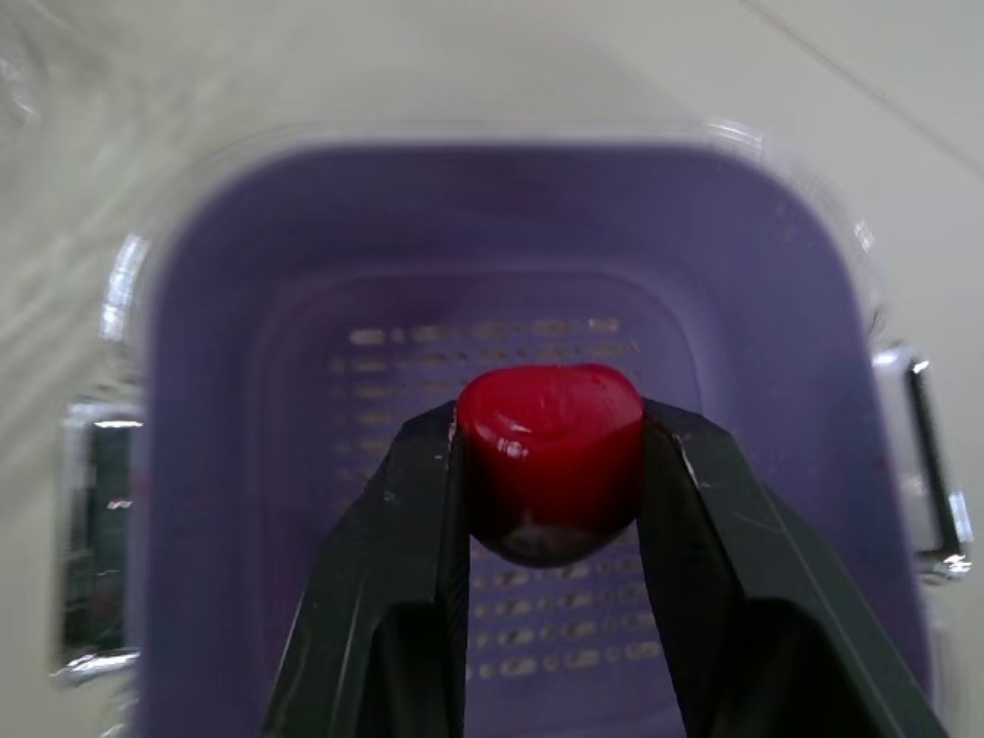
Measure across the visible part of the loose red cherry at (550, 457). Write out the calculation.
Real size: about 2.8 cm
Opposite edges: (548, 367), (554, 567)
Apparent size = sqrt((554 - 548)^2 + (567 - 367)^2) = 200 px
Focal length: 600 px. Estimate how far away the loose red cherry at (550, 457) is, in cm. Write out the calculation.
Depth = focal length * real size / apparent size = 600 * 2.8 / 200 = 8.4 cm
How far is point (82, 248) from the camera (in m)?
0.187
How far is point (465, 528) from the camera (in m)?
0.078
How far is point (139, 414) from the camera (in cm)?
10.7
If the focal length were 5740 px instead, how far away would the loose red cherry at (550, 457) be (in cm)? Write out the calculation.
Depth = focal length * real size / apparent size = 5740 * 2.8 / 200 = 80.4 cm
